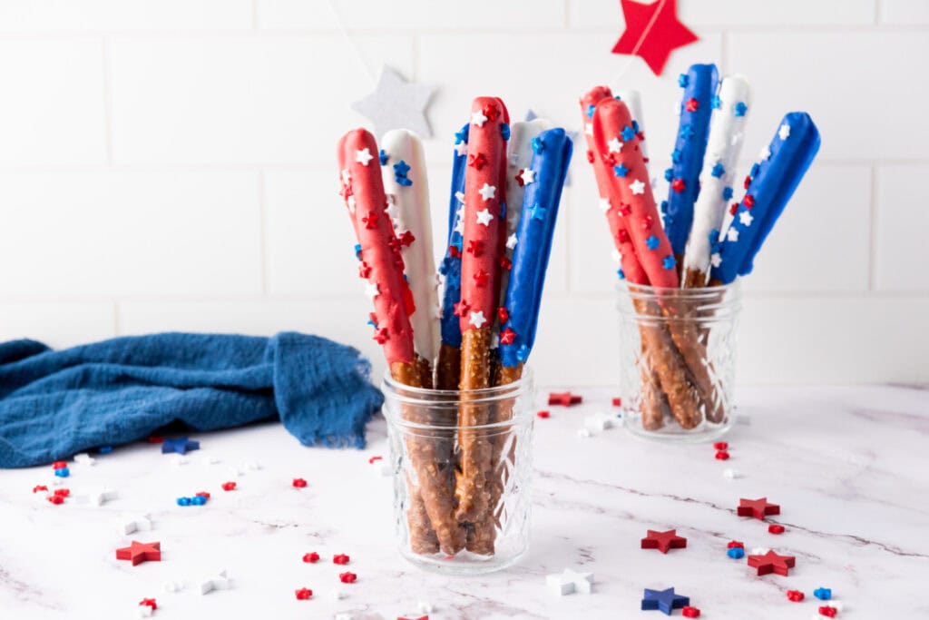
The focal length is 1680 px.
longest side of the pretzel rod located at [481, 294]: 7.5 in
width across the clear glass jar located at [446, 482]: 2.5 in
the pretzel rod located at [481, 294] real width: 0.6 in
